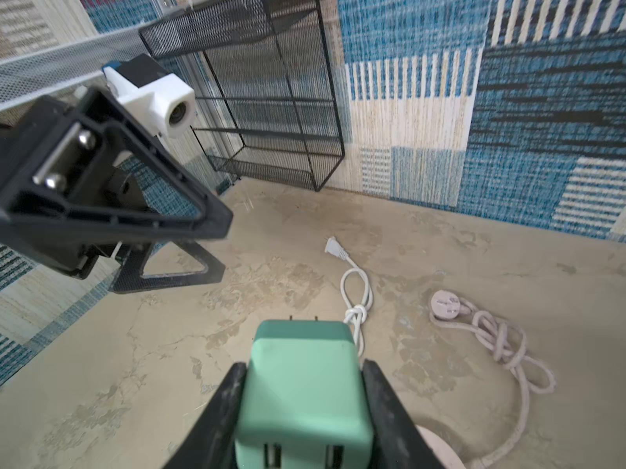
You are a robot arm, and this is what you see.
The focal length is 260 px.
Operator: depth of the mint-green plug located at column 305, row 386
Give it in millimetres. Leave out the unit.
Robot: 84
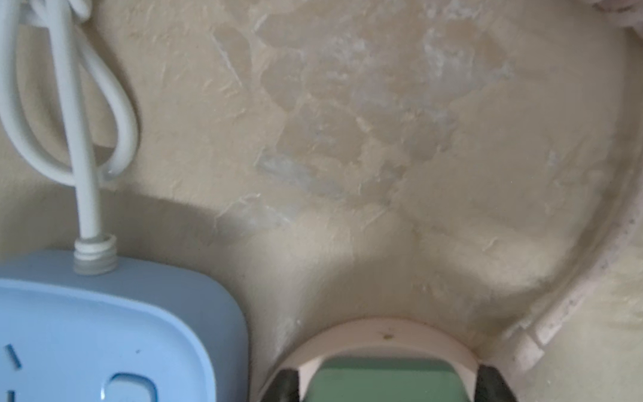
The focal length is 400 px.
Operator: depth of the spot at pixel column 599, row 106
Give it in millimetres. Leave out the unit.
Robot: 119
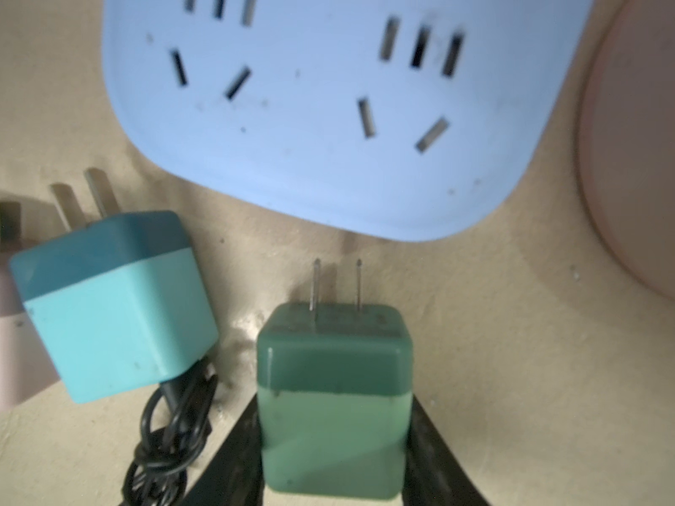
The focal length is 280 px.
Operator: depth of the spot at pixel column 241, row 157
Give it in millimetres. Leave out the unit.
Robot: 62
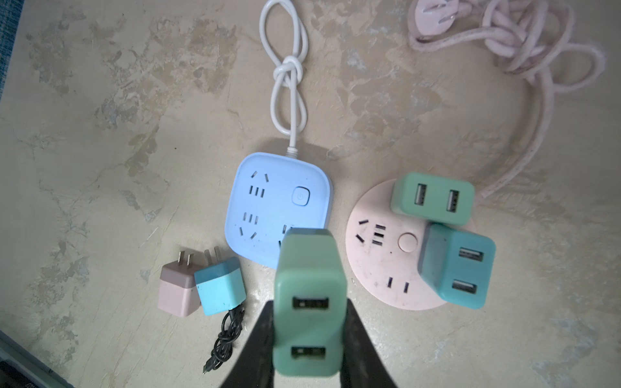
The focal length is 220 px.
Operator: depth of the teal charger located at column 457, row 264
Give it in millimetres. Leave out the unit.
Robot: 128
